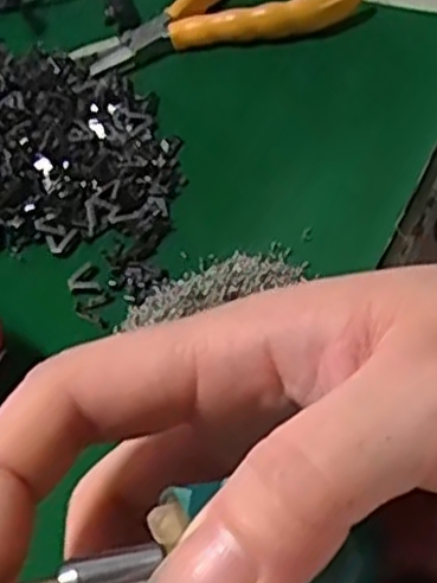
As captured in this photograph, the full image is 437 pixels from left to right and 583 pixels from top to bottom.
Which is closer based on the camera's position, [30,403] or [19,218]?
[30,403]

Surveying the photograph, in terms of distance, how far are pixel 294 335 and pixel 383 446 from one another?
0.032 meters

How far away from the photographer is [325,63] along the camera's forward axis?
1.335ft

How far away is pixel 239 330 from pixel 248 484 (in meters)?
0.034

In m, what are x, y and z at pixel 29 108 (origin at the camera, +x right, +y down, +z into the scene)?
(-0.087, -0.085, 0.392)

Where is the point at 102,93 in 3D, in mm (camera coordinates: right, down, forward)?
(-55, -96, 404)

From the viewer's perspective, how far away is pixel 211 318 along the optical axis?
0.160 m

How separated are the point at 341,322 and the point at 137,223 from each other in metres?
0.218

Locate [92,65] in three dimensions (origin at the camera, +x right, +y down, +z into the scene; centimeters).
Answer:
(-6.2, -11.3, 41.9)

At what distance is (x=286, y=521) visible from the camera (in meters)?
0.127

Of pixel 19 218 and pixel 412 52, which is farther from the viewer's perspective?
pixel 412 52

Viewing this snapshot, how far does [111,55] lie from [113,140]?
0.202 ft

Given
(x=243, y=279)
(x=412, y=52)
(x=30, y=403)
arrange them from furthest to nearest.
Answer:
1. (x=412, y=52)
2. (x=243, y=279)
3. (x=30, y=403)

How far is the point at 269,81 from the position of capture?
412mm

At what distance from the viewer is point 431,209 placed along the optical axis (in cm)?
35.4

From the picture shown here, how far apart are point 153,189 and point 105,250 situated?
1.43 inches

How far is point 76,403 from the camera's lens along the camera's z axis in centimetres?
15.5

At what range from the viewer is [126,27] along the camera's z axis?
44.4 centimetres

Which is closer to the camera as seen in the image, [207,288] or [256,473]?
[256,473]

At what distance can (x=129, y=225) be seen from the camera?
35.8 cm

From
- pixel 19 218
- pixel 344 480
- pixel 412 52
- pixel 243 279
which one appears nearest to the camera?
pixel 344 480

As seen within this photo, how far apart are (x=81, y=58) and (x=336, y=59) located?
0.422 feet

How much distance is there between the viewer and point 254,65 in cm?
41.5
